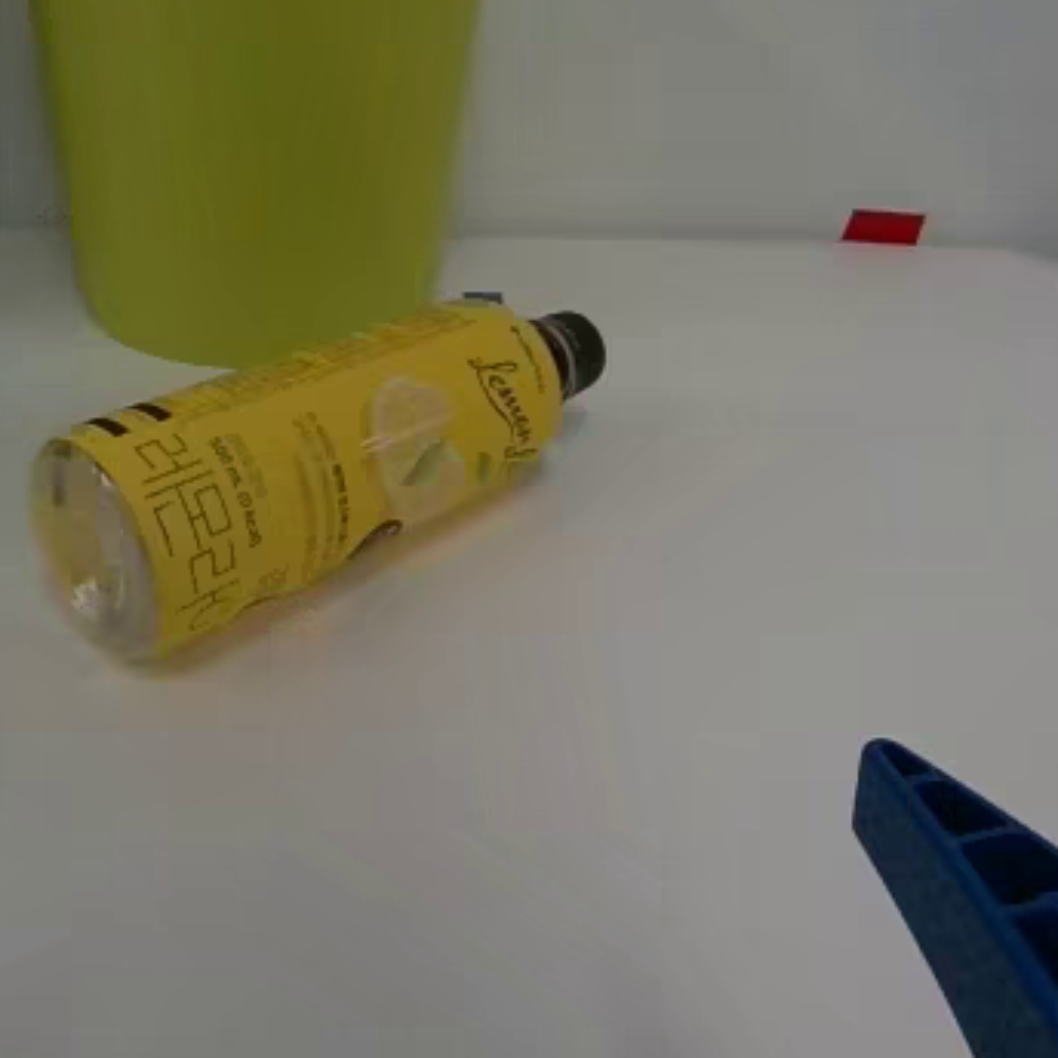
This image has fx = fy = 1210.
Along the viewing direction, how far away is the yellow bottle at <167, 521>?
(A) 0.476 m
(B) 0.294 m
(B)
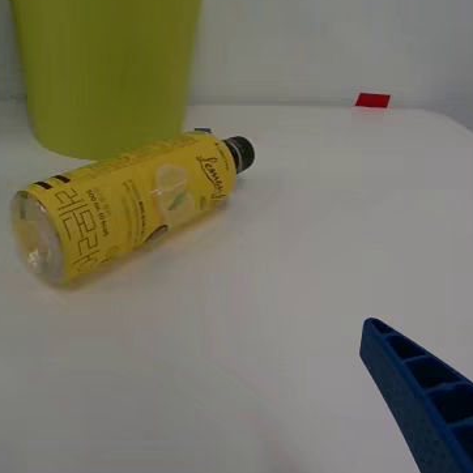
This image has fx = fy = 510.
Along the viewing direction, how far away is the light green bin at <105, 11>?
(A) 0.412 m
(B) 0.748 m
(A)
